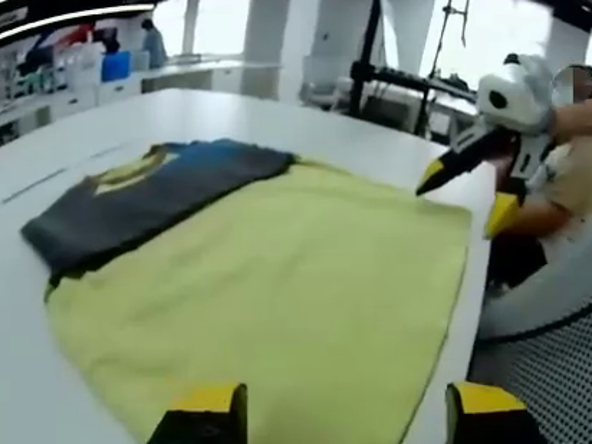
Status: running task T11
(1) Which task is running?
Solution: T11
(2) does the spot at <200, 249> sit closer to the lens than the spot at <387, 385> does
Return a boolean.
Solution: False
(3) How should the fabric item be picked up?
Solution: Pinch it gently by an edge
(4) camera to the yellow garment at <283, 295> distance pls
Solution: Around 20.1 cm.
(5) Which is nearer to us in this shot, the spot at <486, 312> or the spot at <331, 224>?
Solution: The spot at <486, 312>.
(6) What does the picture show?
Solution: A yellow-green and dark grey garment lies on a white table in a bright workspace, with yellow-tipped gripper fingers at the bottom edge and another yellow-tipped gripper at the right.
(7) What distance separates the spot at <474, 296> from the camera?
Solution: Around 21.2 cm.
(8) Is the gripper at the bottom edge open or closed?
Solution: Open
